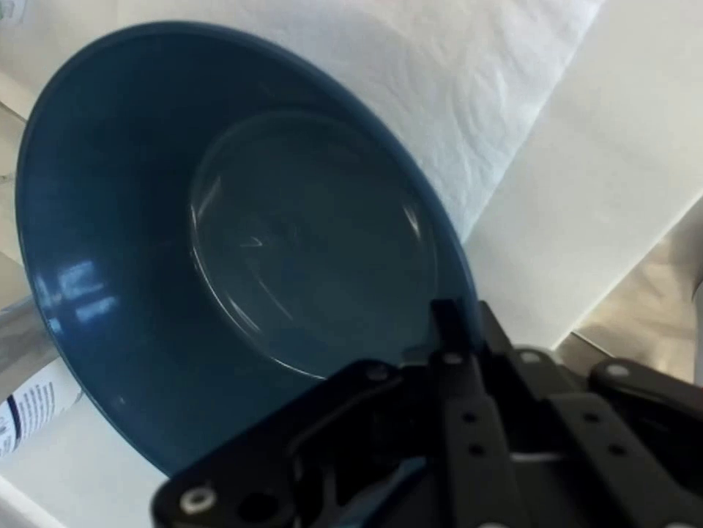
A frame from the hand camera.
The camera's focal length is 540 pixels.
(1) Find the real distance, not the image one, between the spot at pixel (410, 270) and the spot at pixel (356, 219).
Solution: 1.1 inches
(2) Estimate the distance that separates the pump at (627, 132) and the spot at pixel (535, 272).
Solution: I can't tell, because I don't see any pump.
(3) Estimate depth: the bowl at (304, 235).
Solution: 8.4 inches
